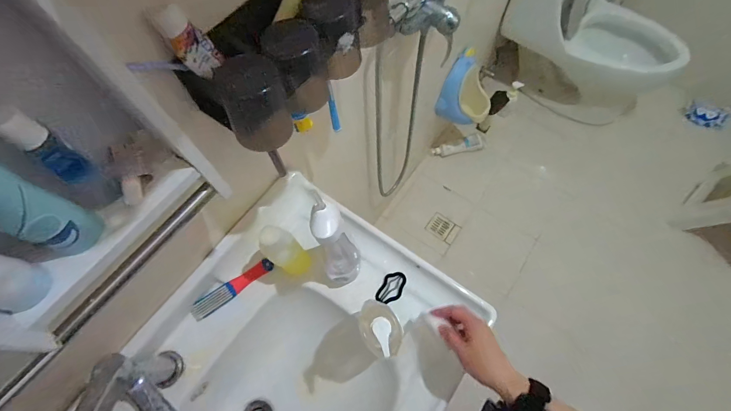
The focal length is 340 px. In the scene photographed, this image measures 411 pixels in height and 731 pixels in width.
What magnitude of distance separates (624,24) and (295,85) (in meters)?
1.495

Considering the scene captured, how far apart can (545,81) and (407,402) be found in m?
1.611

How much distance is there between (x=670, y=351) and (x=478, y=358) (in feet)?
4.099

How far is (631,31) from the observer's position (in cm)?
130.5

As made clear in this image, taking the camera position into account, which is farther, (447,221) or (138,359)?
(447,221)

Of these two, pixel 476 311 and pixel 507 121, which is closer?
pixel 476 311

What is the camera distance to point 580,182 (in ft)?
5.836

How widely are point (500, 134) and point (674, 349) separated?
1.182 metres

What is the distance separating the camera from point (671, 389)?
113.6 centimetres

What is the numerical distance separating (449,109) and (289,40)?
1.062 meters

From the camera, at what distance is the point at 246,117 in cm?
39.2

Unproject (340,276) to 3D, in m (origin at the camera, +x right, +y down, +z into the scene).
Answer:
(-0.044, 0.125, 0.593)

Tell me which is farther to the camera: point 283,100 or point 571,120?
point 571,120

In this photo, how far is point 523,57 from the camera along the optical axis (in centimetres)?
162.2

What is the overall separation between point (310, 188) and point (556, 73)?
4.734 feet

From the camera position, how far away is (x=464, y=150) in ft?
5.229

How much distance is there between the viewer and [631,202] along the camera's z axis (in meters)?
1.620

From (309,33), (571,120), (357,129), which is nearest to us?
(309,33)

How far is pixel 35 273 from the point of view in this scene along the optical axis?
28.6cm

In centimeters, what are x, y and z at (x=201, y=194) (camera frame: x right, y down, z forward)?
(-19.0, -1.3, 39.0)

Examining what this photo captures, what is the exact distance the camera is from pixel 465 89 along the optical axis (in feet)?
4.191

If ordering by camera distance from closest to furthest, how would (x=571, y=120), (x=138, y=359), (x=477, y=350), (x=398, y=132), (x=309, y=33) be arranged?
1. (x=309, y=33)
2. (x=477, y=350)
3. (x=138, y=359)
4. (x=398, y=132)
5. (x=571, y=120)

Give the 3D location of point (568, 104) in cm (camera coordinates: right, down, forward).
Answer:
(99.2, -49.3, 164.4)
